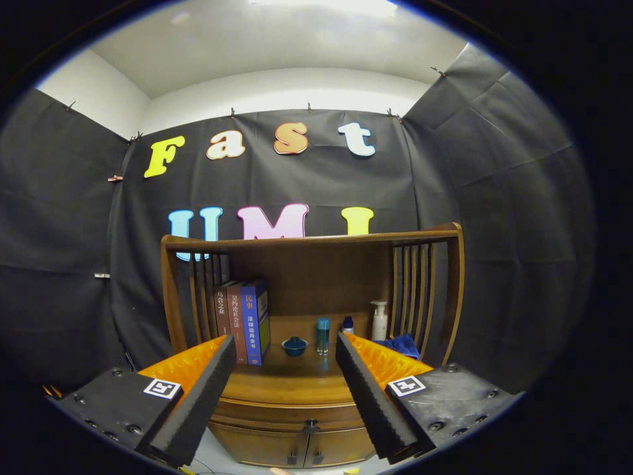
1. distance camera the smaller bottle seen at (x=347, y=324)
Answer in meters.
approx. 0.574 m
2. What's farther from the viewpoint: the spot at (x=159, y=133) or the spot at (x=222, y=273)?
the spot at (x=159, y=133)
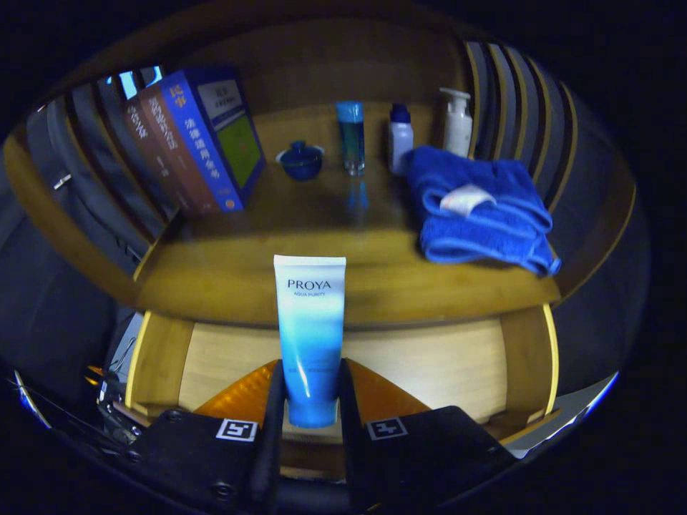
3. distance camera the tall teal bottle seen at (x=351, y=136)
Answer in meters.
approx. 0.298 m
4. What's farther from the viewpoint: the smooth blue-and-white tube seen at (x=310, y=336) or the white pump bottle seen at (x=457, y=121)?
the white pump bottle
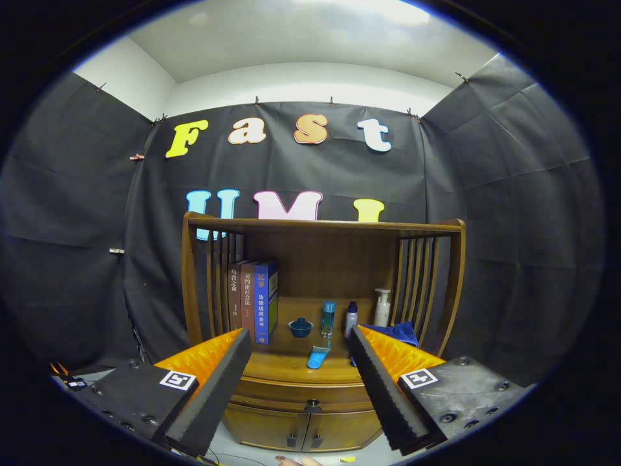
5. distance camera the spot at (x=375, y=179)
Answer in meters.
approx. 1.082 m
6. What's farther from the viewpoint: the dark wooden hutch seen at (x=328, y=258) or the shut drawer seen at (x=296, y=391)?
the dark wooden hutch
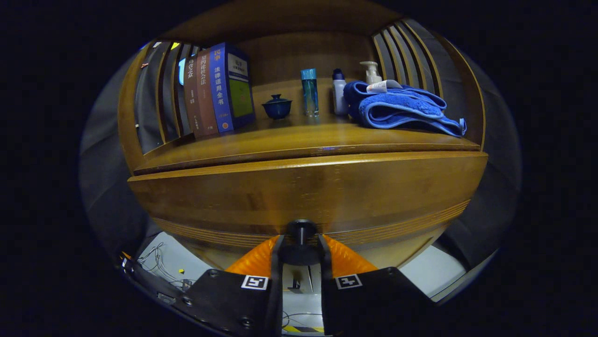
7. distance camera the folded blue towel seen at (x=402, y=108)
Answer in meters.
approx. 0.141 m
8. What's farther from the viewpoint: the cup stand upright books seen at (x=219, y=89) or the white bottle seen at (x=339, y=93)?
the white bottle
